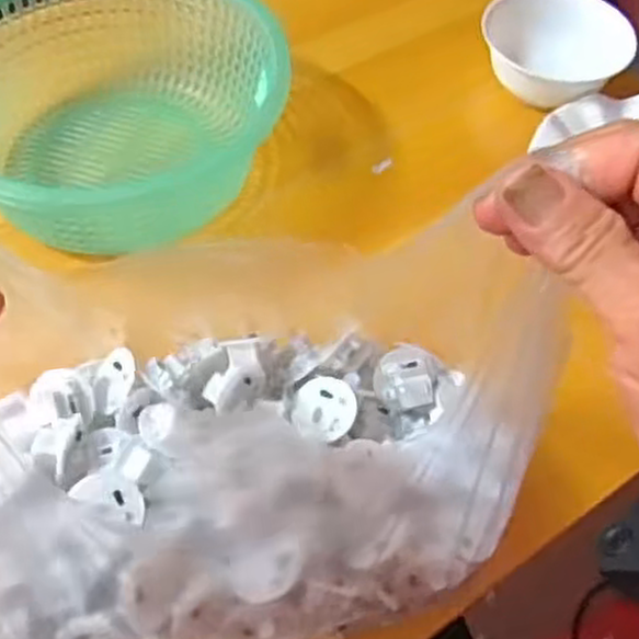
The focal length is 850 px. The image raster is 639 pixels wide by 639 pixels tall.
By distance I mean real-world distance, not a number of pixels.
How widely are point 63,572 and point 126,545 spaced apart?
0.028 meters

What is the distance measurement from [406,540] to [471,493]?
0.131 ft

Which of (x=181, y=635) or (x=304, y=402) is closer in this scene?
(x=181, y=635)

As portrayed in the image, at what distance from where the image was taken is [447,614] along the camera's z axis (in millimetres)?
451

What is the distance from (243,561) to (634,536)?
15.8 cm

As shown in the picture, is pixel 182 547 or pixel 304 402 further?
pixel 304 402

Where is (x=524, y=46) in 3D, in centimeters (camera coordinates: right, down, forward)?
(15.6, -20.7, 64.6)

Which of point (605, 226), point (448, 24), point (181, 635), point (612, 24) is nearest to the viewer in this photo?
point (605, 226)

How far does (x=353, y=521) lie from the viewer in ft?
1.270

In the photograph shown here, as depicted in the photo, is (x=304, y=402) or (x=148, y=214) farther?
(x=148, y=214)

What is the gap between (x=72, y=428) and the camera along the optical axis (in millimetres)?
391

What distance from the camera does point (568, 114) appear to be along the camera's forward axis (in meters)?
0.643

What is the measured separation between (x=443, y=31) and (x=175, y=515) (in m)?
0.524

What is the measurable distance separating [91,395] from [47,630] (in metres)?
0.106

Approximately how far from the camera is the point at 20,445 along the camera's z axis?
1.246ft

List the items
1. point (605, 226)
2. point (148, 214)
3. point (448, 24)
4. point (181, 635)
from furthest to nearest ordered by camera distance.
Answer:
1. point (448, 24)
2. point (148, 214)
3. point (181, 635)
4. point (605, 226)

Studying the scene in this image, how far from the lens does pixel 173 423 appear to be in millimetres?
388

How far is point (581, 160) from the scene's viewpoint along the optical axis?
0.816 ft

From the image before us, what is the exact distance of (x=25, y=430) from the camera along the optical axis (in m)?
0.388

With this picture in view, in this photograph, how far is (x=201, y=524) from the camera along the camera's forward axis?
14.44 inches

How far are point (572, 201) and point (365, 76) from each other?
0.494m

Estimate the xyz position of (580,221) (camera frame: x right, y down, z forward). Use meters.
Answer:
(0.073, -0.027, 0.238)

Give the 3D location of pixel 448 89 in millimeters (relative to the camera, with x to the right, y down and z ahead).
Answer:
(105, -188, 693)
